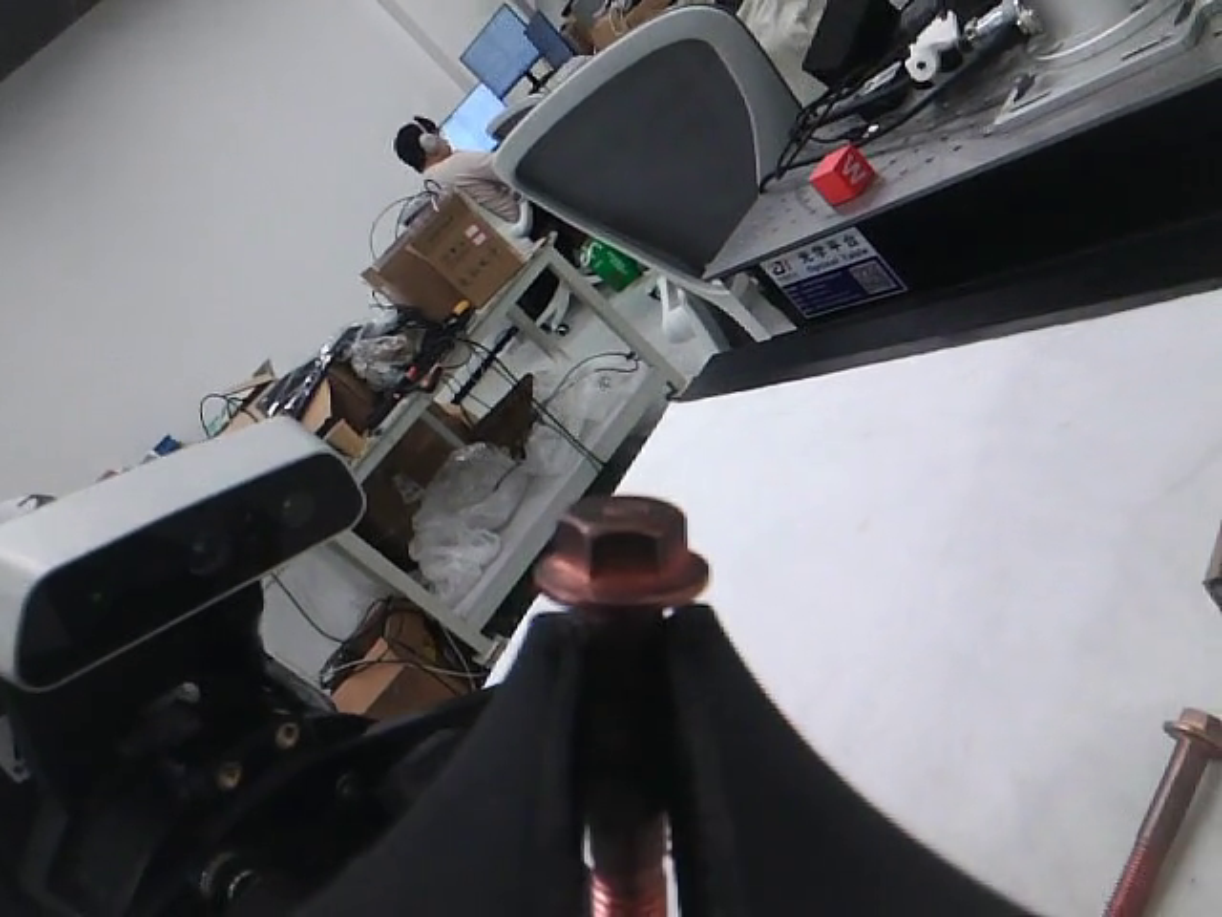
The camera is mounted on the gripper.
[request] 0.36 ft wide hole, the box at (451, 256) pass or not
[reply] nope
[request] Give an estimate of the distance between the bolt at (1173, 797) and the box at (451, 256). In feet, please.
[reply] 6.8 ft
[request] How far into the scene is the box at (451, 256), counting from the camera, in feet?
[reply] 7.2 ft
